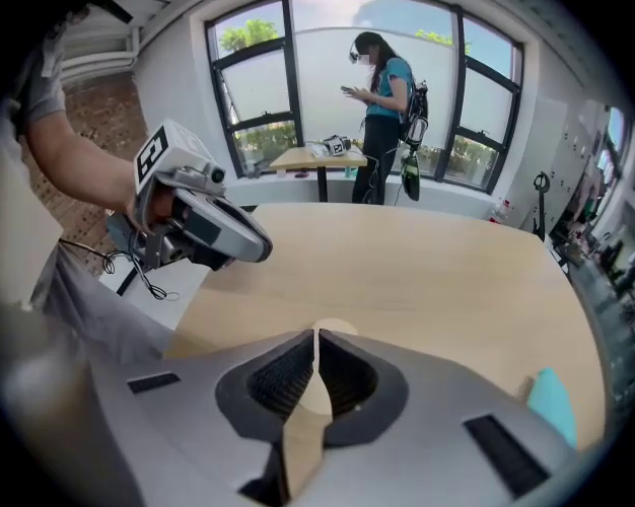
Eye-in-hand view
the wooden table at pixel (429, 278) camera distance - 0.206 metres
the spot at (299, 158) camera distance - 0.922 metres
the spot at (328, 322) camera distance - 0.171 metres
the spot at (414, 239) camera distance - 0.266 metres
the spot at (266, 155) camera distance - 1.699 metres
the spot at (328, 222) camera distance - 0.316 metres
